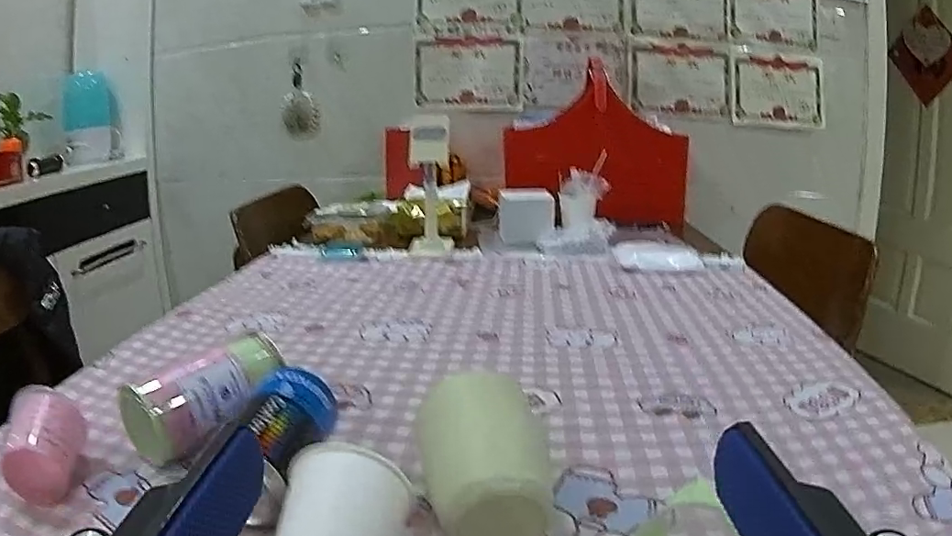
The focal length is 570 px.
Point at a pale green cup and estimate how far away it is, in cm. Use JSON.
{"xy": [484, 463], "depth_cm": 28.6}
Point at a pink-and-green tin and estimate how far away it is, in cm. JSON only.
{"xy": [195, 398], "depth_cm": 36.6}
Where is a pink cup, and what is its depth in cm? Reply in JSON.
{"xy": [41, 444], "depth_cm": 28.3}
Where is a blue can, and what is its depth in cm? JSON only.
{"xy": [292, 407], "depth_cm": 34.7}
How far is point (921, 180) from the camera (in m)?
1.80
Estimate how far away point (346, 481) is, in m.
0.27
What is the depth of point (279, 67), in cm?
139.4
